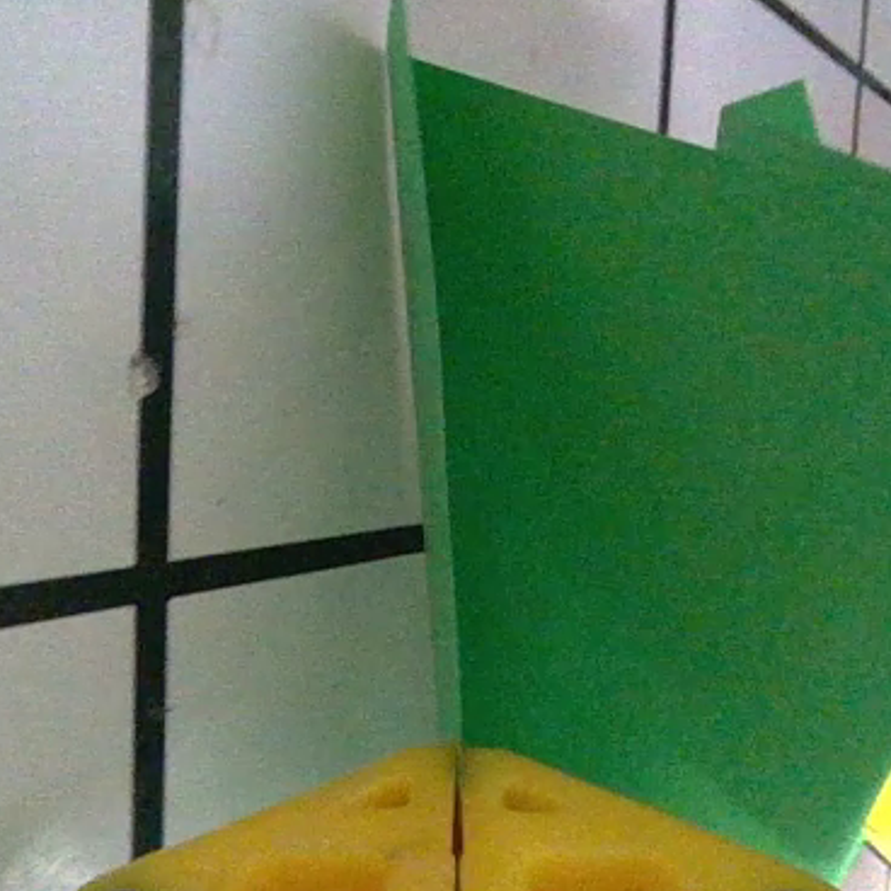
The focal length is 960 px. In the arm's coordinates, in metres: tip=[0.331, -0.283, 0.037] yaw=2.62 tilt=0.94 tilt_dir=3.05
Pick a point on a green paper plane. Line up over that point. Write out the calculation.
Green paper plane: at (734, 466)
Spot straight below the gripper: (268, 721)
Gap right in the image ≈ 0.038 m
Gap up in the image ≈ 0.029 m
Image right, in the arm's axes = (cos(yaw), sin(yaw)) = (cos(2.62), sin(2.62)) = (-0.867, 0.498)
Image up, in the arm's axes = (-sin(yaw), cos(yaw)) = (-0.498, -0.867)
Move = gap right × image right + gap up × image up = 0.038 × (-0.867, 0.498) + 0.029 × (-0.498, -0.867) = (-0.047, -0.006) m
New position = tip + move = (0.331, -0.283) + (-0.047, -0.006) = (0.284, -0.289) m
Distance to move = √((-0.047)² + (-0.006)²) = 0.047 m
Lined up to begin with (within 0.02 m)? 0.047 ≥ 0.02, so no
